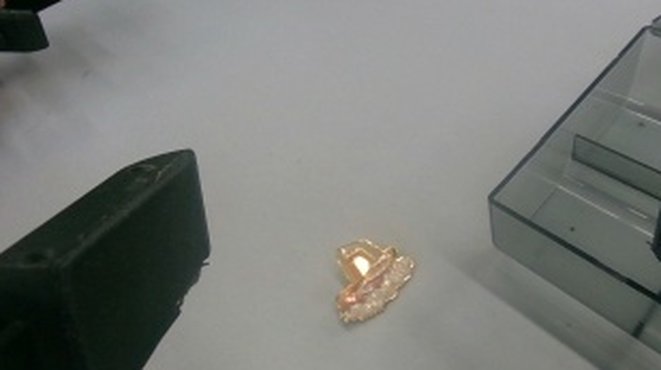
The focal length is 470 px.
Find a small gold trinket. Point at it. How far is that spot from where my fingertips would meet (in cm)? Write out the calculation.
Where the fingertips would meet: pixel (433, 193), depth: about 11.2 cm
Small gold trinket: pixel (373, 281), depth: about 19.5 cm
Forward = object depth - fingertip depth = 19.5 - 11.2 = 8.3 cm
Right of the fingertips: about -1.9 cm
Down from the fingertips: about 4.2 cm
Distance = sqrt(forward^2 + right^2 + down^2) = sqrt(8.3^2 + (-1.9)^2 + 4.2^2) = 9.5 cm
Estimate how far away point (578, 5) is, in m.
0.296
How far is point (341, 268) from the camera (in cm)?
19.7
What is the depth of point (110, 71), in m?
0.353
